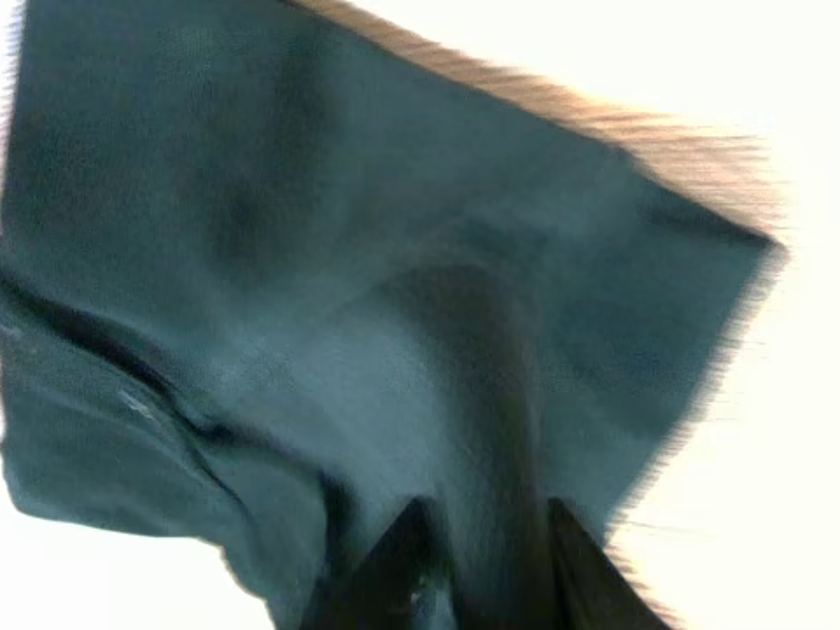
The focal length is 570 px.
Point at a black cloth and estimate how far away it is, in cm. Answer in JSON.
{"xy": [357, 298], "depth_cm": 16.9}
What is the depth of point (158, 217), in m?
0.175
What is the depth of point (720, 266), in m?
0.145
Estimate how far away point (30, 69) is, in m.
0.175
